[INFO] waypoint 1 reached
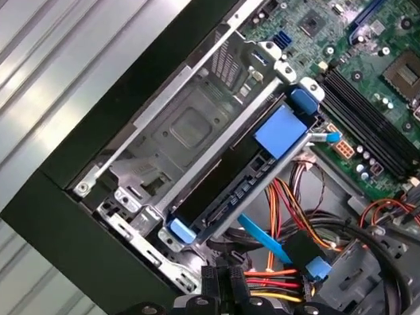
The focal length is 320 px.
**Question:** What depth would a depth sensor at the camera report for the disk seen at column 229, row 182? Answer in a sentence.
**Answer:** The disk seen at column 229, row 182 sits about 7.6 in away.

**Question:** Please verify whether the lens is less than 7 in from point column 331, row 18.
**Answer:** no

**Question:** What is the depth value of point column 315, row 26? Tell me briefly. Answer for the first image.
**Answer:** Looks like 12.9 in.

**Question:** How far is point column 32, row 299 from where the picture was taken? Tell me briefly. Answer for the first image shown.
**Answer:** Close to 13.7 in.

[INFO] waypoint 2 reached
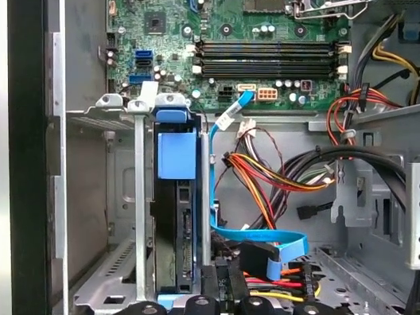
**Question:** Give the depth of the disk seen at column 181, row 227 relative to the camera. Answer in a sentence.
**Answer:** It's roughly 7.3 in from the lens.

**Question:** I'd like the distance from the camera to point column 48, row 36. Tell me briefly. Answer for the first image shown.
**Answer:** About 13.3 in.

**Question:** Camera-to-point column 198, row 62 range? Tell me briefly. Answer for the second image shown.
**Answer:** Approximately 11.9 in.

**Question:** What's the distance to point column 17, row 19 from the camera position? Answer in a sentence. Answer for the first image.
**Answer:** That's 13.2 in.

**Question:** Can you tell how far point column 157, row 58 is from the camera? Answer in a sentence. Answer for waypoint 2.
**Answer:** I'd say 12.4 in.

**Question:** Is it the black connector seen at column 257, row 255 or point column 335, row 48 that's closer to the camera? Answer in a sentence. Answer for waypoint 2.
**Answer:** The black connector seen at column 257, row 255 sits closer.

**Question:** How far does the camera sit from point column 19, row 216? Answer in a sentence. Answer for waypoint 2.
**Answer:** It's roughly 6.4 in from the lens.

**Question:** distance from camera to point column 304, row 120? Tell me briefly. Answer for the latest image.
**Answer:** Roughly 13.1 in from the viewpoint.

